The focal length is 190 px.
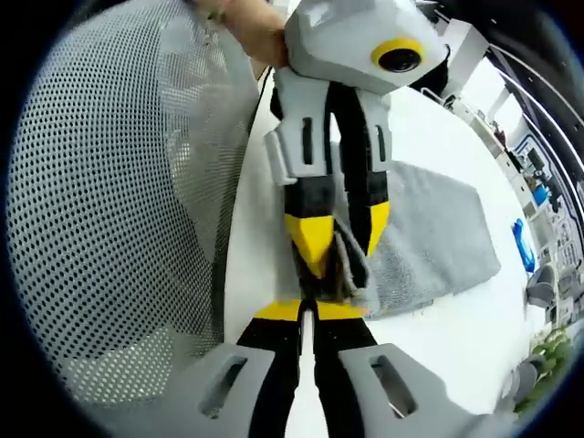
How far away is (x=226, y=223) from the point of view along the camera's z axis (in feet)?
0.555

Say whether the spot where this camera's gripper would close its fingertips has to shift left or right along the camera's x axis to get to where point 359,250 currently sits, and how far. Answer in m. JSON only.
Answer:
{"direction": "right", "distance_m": 0.028}

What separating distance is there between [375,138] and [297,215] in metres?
0.077

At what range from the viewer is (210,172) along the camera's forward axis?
0.158 meters

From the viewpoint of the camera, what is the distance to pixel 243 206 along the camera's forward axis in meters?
0.167

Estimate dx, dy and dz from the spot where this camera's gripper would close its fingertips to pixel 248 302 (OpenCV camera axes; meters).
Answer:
(-0.051, 0.011, 0.000)

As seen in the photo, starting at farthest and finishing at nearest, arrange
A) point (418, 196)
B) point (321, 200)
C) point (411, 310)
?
point (418, 196) → point (411, 310) → point (321, 200)

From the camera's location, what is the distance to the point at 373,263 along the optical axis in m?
0.162

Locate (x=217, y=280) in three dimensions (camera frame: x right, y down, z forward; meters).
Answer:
(-0.070, 0.057, 0.142)

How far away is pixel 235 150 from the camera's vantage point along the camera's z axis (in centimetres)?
19.9

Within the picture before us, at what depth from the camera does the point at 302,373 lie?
0.105 m

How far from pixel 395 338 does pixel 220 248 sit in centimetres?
17.5

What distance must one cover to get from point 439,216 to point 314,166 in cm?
21.7

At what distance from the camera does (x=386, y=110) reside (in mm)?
120

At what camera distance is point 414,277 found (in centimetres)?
16.3

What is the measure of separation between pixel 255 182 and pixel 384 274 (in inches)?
5.93

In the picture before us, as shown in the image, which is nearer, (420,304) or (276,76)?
(276,76)

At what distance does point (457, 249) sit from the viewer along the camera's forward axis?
19.8cm

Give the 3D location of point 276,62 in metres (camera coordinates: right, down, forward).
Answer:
(-0.014, -0.084, 0.084)

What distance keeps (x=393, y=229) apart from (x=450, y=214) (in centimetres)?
13.6

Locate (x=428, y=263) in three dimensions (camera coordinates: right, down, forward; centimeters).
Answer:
(14.0, 5.6, 17.6)

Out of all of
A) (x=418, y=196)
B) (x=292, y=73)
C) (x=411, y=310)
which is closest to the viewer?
(x=292, y=73)

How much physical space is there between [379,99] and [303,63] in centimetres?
6.9

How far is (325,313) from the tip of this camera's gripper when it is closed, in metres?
0.043

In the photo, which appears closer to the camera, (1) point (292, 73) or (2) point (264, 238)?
(1) point (292, 73)

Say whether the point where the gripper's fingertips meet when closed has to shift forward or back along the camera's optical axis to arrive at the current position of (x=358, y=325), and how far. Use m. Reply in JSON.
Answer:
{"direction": "back", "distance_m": 0.057}

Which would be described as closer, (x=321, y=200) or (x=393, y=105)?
(x=321, y=200)
